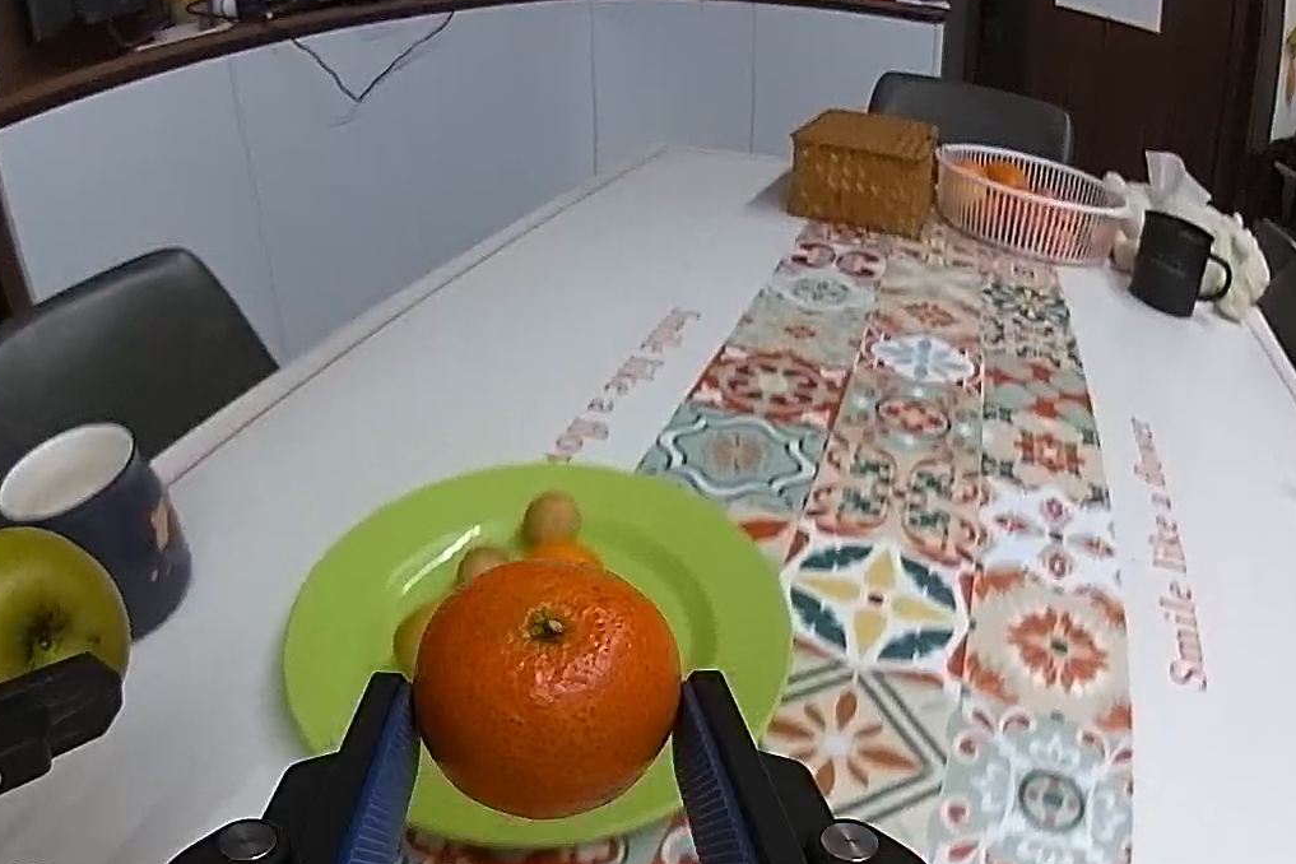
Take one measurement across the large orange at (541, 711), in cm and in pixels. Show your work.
True size: about 4.0 cm
Endpoints: (520, 816), (571, 564)
Size in the image = sqrt((571 - 520)^2 + (816 - 564)^2) = 257 px
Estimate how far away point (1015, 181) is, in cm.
79.0
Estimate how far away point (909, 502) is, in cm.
41.4
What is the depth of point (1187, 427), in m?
0.462
